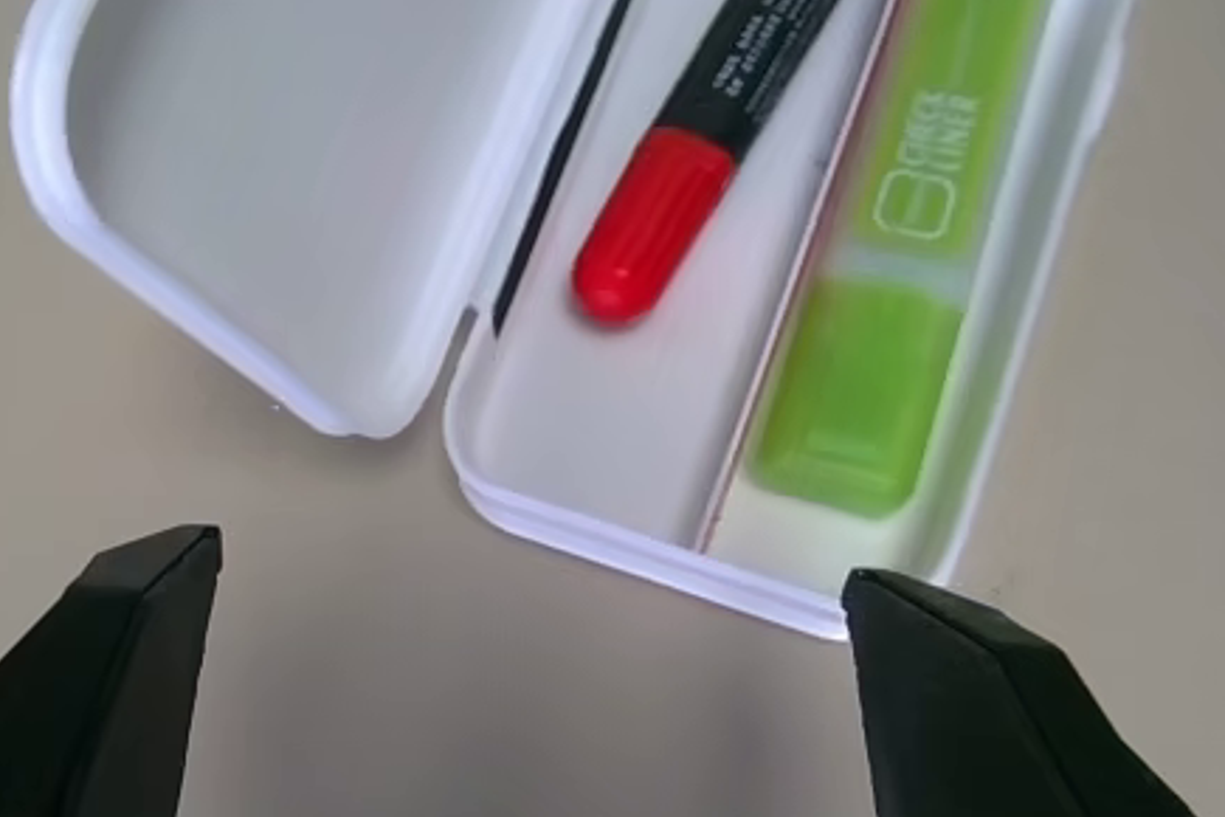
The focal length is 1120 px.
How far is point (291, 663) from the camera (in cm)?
19.8
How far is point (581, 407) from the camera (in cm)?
19.6
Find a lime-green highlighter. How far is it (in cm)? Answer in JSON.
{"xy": [849, 407], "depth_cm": 18.1}
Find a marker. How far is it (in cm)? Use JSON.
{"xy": [713, 119], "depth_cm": 19.3}
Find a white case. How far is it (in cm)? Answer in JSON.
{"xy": [299, 91], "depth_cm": 15.8}
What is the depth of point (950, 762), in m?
0.098
